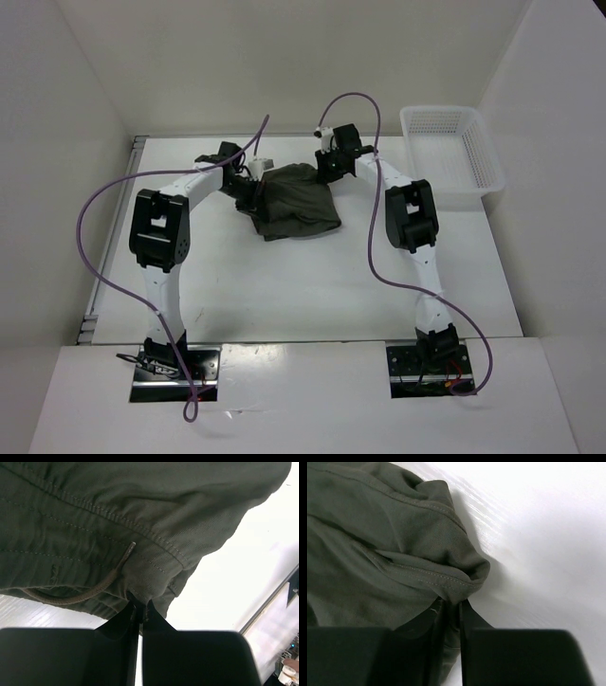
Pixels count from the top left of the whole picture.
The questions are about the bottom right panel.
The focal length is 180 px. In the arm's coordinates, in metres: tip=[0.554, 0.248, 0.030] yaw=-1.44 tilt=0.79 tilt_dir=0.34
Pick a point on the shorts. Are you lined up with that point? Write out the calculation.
Shorts: at (456, 585)
Going straight down, the gripper lands at: (455, 594)
Offset right in the image ≈ 0.009 m
Offset up in the image ≈ 0.013 m
Image right, in the arm's axes = (cos(yaw), sin(yaw)) = (cos(-1.44), sin(-1.44)) = (0.130, -0.991)
Image up, in the arm's axes = (-sin(yaw), cos(yaw)) = (0.991, 0.130)
Move = offset right * image right + offset up * image up = 0.009 * (0.130, -0.991) + 0.013 * (0.991, 0.130) = (0.014, -0.007) m
New position = tip + move = (0.554, 0.248) + (0.014, -0.007) = (0.568, 0.241) m
Distance to move = sqrt(0.014^2 + (-0.007)^2) = 0.016 m
Lined up (within 0.02 m)? 0.016 < 0.02, so yes
